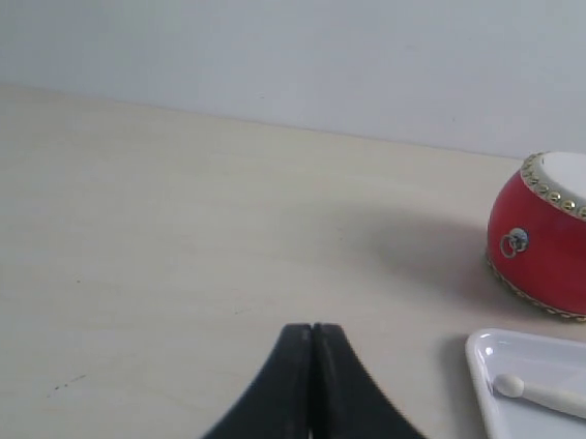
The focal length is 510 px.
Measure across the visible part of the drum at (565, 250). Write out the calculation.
Actual span ≈ 14.9 cm
Opposite edges: (565, 152), (565, 317)
Span in pixels = 317 - 152 = 165 px
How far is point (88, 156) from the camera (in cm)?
54.4
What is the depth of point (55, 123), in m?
0.60
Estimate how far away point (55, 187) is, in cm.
48.5
